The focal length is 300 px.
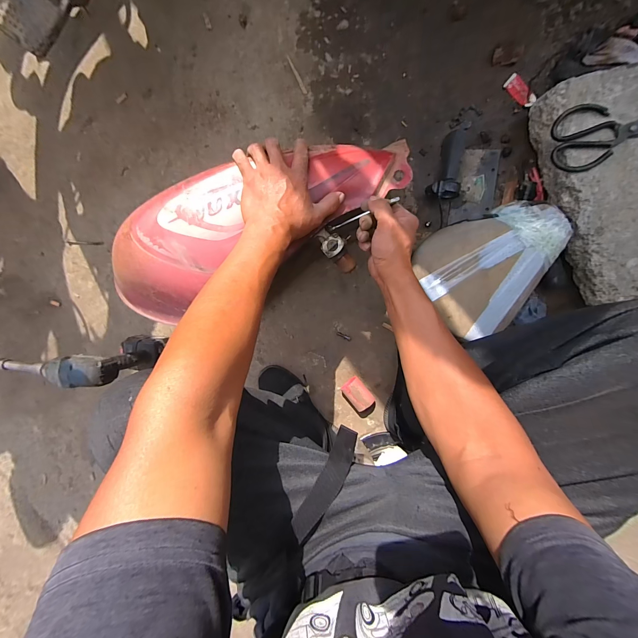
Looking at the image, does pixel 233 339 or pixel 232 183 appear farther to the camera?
pixel 232 183

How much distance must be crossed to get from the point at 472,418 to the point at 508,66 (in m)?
0.69

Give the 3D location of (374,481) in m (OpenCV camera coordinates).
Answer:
(0.072, 0.211, 0.384)

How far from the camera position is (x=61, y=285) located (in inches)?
29.69

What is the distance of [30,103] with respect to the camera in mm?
711

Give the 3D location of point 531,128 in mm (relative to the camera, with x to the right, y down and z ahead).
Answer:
(410, -367, 573)

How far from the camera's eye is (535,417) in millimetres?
328

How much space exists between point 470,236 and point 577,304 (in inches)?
10.46

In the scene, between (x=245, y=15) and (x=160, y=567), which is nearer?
(x=160, y=567)

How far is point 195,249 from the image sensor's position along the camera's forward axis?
40.6cm

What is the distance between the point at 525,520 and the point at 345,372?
0.47 metres

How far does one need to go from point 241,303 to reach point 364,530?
0.957 feet

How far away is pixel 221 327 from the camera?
260 millimetres

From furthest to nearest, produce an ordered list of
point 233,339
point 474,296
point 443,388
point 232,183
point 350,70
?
1. point 350,70
2. point 474,296
3. point 232,183
4. point 443,388
5. point 233,339

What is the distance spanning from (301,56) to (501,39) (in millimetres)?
396

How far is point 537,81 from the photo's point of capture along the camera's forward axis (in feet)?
1.89

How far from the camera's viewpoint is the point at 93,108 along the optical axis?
69.8 cm

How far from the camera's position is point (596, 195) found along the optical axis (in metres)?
0.51

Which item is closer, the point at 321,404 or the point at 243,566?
the point at 243,566

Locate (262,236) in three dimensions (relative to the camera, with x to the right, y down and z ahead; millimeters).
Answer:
(-69, -100, 360)

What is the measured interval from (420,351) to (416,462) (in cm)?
16.7

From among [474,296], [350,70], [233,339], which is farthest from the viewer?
[350,70]

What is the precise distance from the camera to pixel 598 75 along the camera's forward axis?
483 mm
